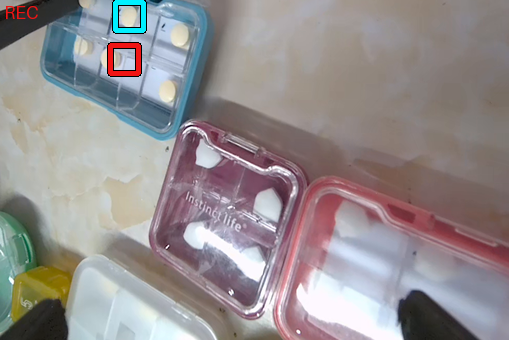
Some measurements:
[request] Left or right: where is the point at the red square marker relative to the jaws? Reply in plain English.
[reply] From the hand's current position, the point at the red square marker is to the left.
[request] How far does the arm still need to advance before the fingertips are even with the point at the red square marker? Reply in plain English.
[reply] In the gripper's forward direction, the gap from the tips to the point at the red square marker measures 13 cm.
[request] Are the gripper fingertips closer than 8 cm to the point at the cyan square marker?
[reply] no
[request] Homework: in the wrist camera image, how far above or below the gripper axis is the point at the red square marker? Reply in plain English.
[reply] From the hand camera's perspective, the point at the red square marker is offset from the gripper centerline by 3 cm up.
